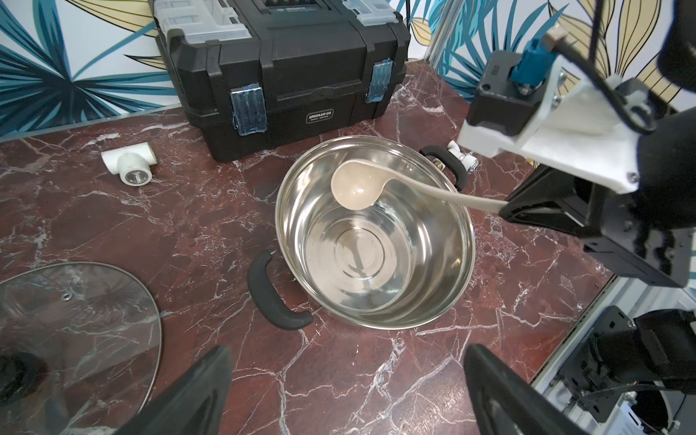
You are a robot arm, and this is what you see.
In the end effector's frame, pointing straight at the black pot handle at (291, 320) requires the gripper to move down.
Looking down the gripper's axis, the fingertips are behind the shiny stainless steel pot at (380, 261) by 272 millimeters.
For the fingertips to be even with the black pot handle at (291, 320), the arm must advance 99 millimeters.
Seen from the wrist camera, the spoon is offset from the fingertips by 21 millimeters right.
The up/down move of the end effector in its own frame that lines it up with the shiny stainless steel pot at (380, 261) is 162 millimeters down.
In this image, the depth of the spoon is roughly 370 millimeters.
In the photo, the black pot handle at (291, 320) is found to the left of the gripper.
